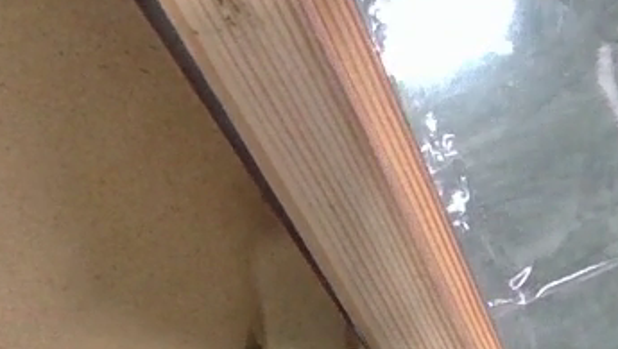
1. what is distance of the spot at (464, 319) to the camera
The spot at (464, 319) sits about 14.4 centimetres away.
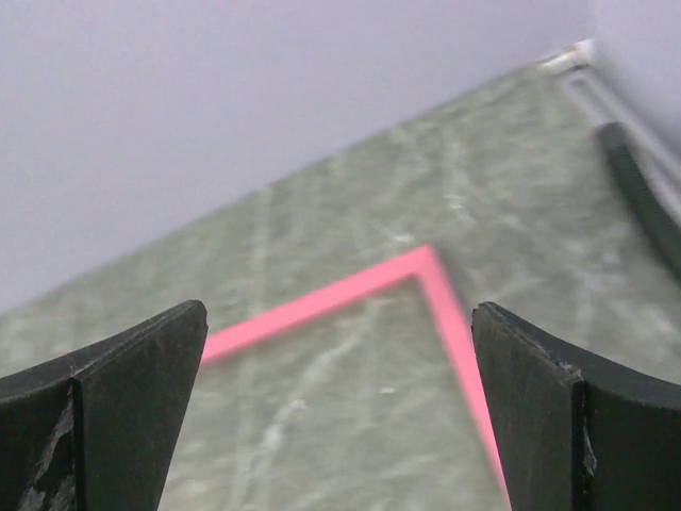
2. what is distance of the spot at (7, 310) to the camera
The spot at (7, 310) sits about 59.1 centimetres away.
